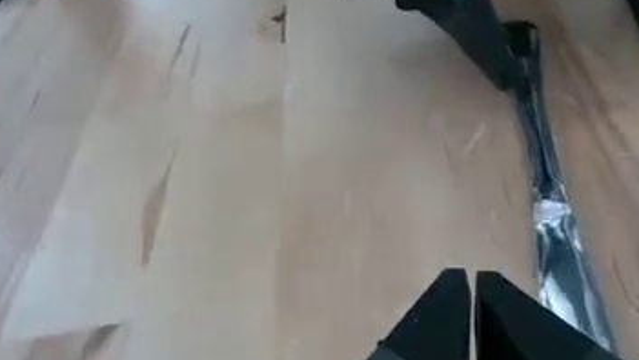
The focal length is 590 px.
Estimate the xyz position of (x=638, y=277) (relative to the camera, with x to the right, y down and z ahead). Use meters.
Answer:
(0.088, 0.027, 0.151)

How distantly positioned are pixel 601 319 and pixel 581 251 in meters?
0.023

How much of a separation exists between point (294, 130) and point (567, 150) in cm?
10.5

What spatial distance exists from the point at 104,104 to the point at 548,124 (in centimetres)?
19.6

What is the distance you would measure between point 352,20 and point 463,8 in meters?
0.085

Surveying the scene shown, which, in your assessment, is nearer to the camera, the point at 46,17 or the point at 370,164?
the point at 370,164

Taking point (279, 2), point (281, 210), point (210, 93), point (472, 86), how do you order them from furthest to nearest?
1. point (279, 2)
2. point (210, 93)
3. point (472, 86)
4. point (281, 210)

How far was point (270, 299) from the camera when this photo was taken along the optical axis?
179 mm

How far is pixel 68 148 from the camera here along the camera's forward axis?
0.267 metres

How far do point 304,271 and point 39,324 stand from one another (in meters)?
0.083

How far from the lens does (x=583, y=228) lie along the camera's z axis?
0.167 meters

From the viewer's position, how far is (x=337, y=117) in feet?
0.779

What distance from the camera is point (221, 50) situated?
0.978 ft

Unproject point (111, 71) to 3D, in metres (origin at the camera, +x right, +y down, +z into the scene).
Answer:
(-0.098, -0.052, 0.307)

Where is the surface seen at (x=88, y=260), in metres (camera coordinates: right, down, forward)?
(-0.076, 0.027, 0.212)

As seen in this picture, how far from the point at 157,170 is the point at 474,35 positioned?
131 millimetres

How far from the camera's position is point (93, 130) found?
0.272 metres

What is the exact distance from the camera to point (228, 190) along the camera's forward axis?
22.1 cm

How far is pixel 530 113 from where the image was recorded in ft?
0.682

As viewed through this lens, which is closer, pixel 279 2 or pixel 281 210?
pixel 281 210

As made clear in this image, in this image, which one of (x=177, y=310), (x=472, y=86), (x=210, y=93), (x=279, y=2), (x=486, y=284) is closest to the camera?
(x=486, y=284)

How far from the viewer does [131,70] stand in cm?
30.4

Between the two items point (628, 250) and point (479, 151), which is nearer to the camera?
point (628, 250)
